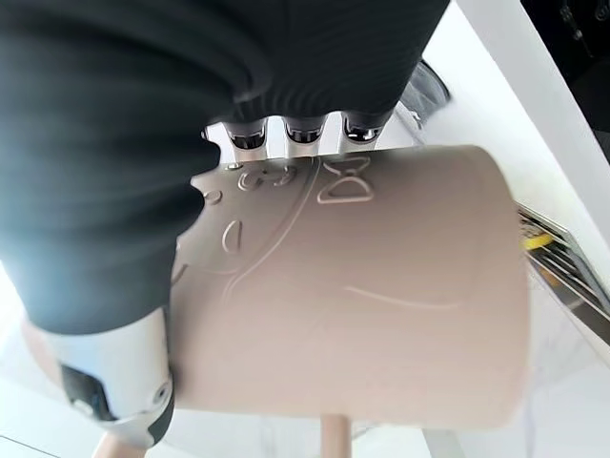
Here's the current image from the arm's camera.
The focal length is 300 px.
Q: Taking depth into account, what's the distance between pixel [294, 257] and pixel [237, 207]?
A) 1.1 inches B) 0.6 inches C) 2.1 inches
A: A
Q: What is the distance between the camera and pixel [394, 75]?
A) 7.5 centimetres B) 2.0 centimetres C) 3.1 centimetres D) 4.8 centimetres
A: A
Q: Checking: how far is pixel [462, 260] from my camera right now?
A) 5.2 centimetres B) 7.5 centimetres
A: B
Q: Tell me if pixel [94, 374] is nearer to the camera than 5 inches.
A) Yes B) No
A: A
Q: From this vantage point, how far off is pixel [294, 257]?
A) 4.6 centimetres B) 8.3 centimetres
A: B
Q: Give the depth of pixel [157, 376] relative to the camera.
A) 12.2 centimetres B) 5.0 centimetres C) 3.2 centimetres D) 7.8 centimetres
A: D
